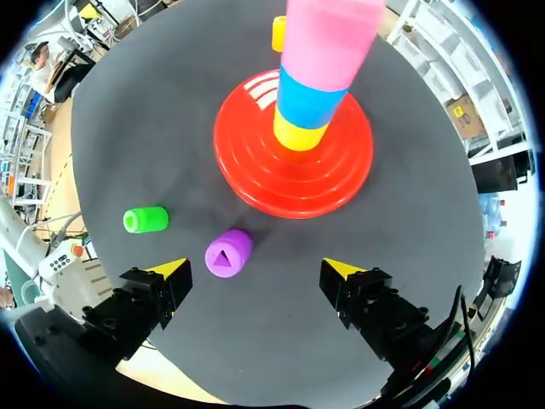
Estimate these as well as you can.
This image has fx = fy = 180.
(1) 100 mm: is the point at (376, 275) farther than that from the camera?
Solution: No
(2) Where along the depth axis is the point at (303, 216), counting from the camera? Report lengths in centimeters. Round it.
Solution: About 16 cm.
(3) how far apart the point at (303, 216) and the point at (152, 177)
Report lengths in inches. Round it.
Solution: Looks like 7 in.
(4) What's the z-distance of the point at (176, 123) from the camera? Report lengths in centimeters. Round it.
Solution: Looks like 19 cm.
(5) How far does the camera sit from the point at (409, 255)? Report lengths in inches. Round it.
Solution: 6 in.
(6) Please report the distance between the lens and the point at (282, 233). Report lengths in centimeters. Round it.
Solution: It's roughly 18 cm from the lens.
